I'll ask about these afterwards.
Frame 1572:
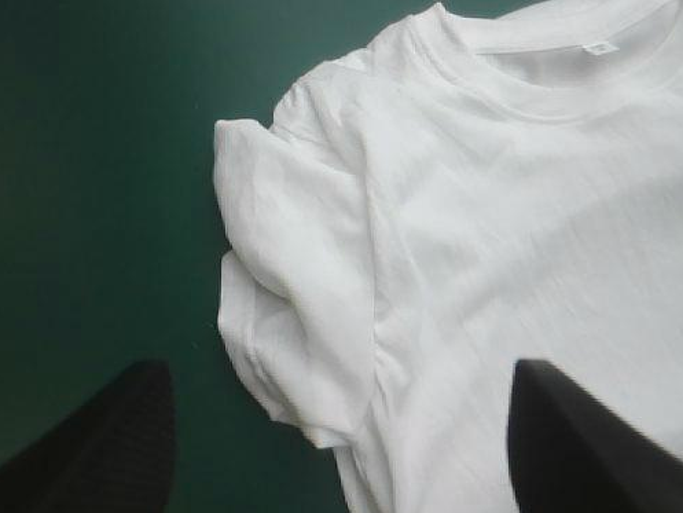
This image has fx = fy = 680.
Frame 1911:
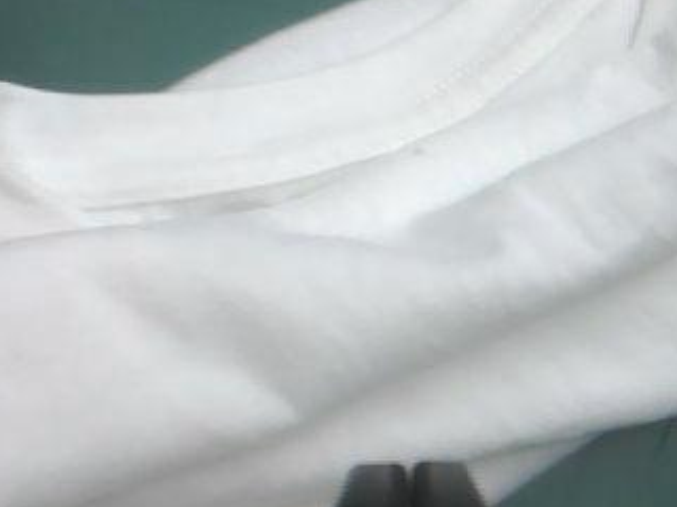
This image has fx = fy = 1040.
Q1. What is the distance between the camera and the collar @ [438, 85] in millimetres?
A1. 236 millimeters

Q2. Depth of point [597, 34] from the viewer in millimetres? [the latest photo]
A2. 243 millimeters

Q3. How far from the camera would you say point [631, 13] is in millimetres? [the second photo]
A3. 245 millimeters

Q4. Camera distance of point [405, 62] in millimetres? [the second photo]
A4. 237 millimeters

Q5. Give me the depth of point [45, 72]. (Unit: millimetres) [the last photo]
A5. 236 millimeters

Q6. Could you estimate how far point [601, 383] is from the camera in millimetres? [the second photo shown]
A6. 214 millimeters

